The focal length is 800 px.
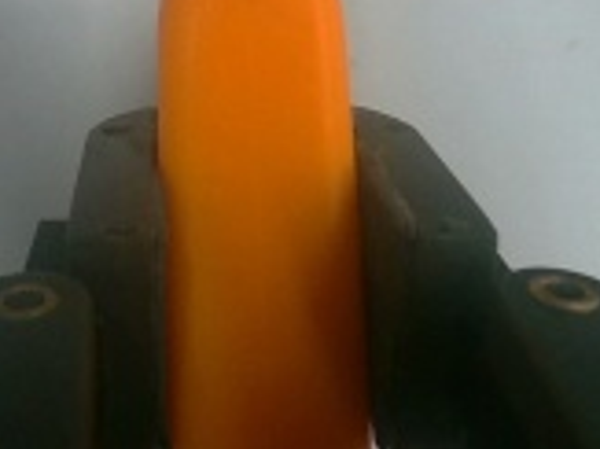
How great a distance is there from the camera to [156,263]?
75 mm

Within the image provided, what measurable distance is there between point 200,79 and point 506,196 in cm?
12.8

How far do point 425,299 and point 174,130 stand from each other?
31mm

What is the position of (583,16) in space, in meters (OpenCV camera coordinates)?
(0.073, -0.054, 0.217)

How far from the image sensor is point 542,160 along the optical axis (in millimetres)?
203

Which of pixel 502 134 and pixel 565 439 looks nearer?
pixel 565 439

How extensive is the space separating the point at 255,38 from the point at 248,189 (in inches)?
0.60

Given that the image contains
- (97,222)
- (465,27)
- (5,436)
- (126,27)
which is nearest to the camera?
(5,436)

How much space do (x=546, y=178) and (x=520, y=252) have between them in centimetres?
2.1

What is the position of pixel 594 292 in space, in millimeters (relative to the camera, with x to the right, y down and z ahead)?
(26, 6, 78)

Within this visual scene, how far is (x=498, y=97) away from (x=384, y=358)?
12.8 cm

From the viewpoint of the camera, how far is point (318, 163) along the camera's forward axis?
0.084 m

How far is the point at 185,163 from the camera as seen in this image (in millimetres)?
83

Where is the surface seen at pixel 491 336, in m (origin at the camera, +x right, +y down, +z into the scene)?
(0.017, 0.010, 0.076)

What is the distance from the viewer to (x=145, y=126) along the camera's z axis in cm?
9.9

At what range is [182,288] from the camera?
0.083 m

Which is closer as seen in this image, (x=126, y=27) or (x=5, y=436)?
(x=5, y=436)

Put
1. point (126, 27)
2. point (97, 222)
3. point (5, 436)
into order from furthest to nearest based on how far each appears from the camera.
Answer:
point (126, 27) → point (97, 222) → point (5, 436)

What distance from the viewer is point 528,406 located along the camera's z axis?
0.067 meters

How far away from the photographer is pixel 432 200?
83 mm

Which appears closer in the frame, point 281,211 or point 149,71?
point 281,211

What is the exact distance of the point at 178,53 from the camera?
0.082 meters
